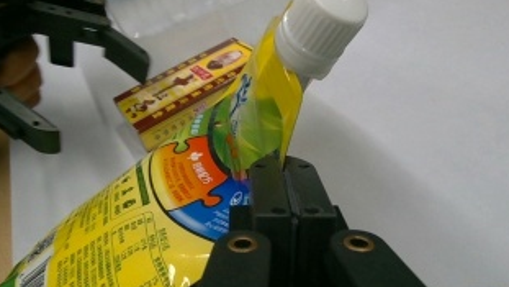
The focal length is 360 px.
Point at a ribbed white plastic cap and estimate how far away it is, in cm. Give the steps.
Location: (323, 23)
Edge pixels: (290, 3), (346, 45)
Apparent span = √((346 - 290)² + (45 - 3)²) = 70 px
Real span ≈ 2.0 cm
Depth = focal length × real span / apparent span = 360 × 2.0 / 70 = 10.3 cm
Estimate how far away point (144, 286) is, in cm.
10.8
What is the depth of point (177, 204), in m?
0.15
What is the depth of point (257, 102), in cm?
12.7
